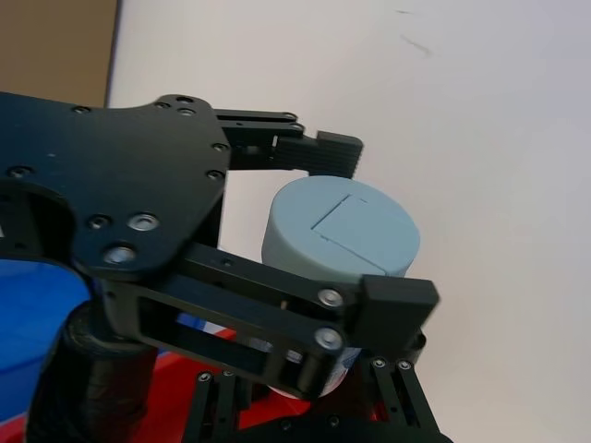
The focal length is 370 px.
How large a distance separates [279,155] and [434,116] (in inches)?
10.00

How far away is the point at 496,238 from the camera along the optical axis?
0.321 m

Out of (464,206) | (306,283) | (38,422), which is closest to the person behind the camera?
(306,283)

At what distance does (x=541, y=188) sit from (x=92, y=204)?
0.325 m

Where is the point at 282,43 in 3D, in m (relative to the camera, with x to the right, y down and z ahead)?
(-0.014, -0.220, 0.446)

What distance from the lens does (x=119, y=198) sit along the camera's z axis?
101 mm

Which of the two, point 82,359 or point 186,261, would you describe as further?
point 82,359

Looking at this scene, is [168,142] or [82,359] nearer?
[168,142]

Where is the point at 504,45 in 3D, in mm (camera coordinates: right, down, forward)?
(177, -148, 302)

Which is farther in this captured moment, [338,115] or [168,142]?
[338,115]

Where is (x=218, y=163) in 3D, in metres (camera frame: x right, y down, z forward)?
(-0.025, -0.020, 0.124)

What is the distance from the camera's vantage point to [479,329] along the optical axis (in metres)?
0.338

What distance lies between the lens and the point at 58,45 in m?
0.596

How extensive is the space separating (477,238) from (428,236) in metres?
0.046

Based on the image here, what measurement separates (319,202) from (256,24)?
0.450m

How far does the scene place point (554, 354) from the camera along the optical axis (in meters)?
0.302

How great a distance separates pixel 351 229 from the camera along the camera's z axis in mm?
91

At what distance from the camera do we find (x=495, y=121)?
1.023 feet

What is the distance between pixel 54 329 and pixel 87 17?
534mm

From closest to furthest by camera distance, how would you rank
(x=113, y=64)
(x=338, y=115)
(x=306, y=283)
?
(x=306, y=283) < (x=338, y=115) < (x=113, y=64)

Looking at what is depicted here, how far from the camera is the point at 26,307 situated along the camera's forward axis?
0.341 meters

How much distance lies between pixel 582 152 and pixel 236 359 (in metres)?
0.310

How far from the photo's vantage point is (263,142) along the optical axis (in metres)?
0.141
